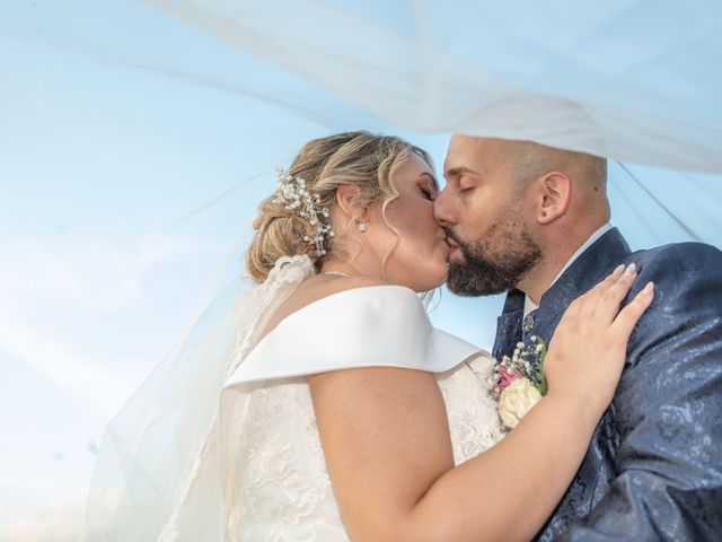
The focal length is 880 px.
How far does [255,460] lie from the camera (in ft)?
9.93

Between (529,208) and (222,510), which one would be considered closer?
(222,510)

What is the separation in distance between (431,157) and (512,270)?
76 cm

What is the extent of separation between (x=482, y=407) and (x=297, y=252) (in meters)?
1.12

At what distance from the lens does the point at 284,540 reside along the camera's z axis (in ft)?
9.62

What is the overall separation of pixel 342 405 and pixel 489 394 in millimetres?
790

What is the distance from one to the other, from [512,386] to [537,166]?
1.07 m

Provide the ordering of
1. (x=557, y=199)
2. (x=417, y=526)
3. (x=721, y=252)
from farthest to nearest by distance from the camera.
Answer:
(x=557, y=199) → (x=721, y=252) → (x=417, y=526)

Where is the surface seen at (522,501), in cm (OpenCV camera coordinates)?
(45, 64, 245)

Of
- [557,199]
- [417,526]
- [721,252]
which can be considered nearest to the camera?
[417,526]

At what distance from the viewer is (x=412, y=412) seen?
2654 millimetres

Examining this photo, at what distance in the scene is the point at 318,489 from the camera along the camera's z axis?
9.50 ft

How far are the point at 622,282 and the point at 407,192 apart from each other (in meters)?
1.27

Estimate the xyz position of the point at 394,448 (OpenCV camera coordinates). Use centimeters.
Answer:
(10, 51, 254)

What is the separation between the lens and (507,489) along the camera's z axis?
8.04 feet

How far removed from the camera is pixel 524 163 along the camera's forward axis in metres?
3.68

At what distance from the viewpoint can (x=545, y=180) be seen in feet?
12.0

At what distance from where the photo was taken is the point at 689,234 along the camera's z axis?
11.1 ft

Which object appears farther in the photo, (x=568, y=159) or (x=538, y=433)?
(x=568, y=159)

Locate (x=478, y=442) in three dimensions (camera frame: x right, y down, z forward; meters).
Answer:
(0.41, 0.59, 3.04)

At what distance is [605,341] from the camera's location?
109 inches

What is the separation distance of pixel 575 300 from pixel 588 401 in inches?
17.6
